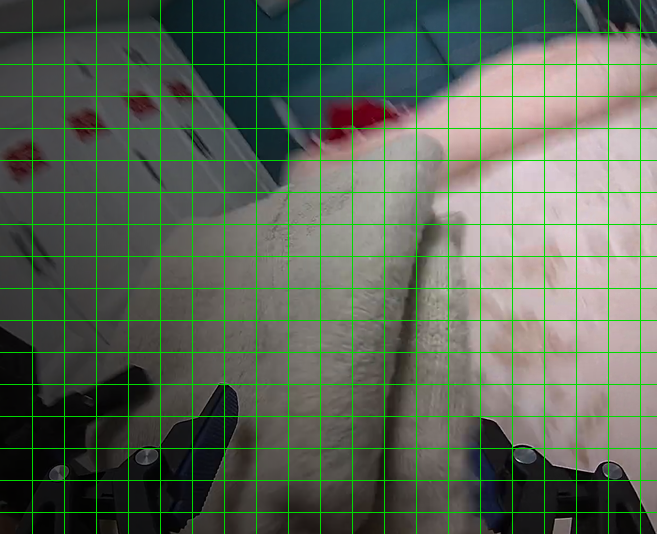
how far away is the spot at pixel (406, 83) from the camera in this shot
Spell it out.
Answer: One hundred fifty-four centimetres.
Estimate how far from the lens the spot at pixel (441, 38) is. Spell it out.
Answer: One hundred thirty-seven centimetres.
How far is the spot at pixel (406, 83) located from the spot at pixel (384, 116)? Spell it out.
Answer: Forty-four centimetres.
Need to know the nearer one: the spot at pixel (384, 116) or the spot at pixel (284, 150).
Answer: The spot at pixel (384, 116).
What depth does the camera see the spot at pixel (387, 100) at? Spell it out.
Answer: One hundred sixty-one centimetres.
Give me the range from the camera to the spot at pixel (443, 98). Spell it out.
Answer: One hundred nineteen centimetres.
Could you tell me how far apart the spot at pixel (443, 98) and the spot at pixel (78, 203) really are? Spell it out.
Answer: One hundred fifty-nine centimetres.
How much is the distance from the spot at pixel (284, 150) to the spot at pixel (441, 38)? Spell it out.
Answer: One hundred twenty-one centimetres.
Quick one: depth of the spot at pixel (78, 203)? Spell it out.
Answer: One hundred twelve centimetres.
